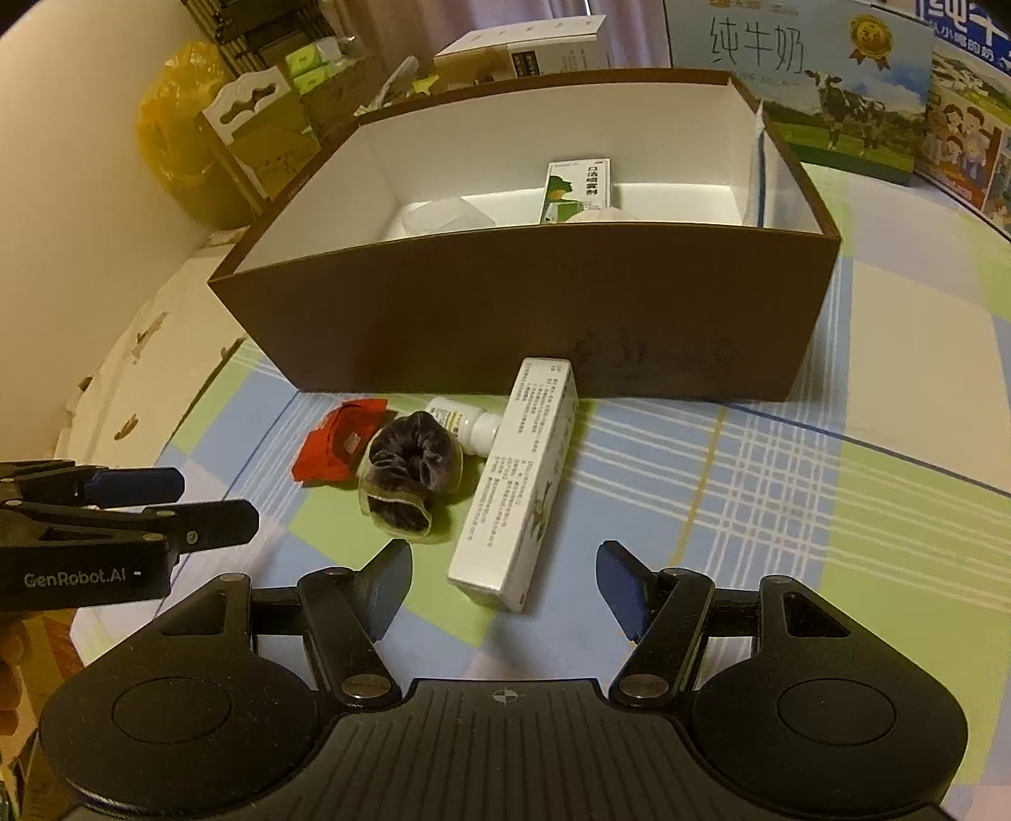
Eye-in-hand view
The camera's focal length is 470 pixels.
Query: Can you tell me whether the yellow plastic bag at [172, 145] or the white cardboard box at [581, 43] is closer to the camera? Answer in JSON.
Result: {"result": "white cardboard box"}
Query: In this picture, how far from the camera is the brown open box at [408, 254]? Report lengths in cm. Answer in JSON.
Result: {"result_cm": 20}
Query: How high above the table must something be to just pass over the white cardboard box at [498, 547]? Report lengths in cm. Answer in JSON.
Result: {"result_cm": 4}
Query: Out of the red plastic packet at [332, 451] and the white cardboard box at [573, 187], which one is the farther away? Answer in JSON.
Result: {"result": "white cardboard box"}
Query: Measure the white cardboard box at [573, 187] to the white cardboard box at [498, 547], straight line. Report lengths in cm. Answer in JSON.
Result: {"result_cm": 30}
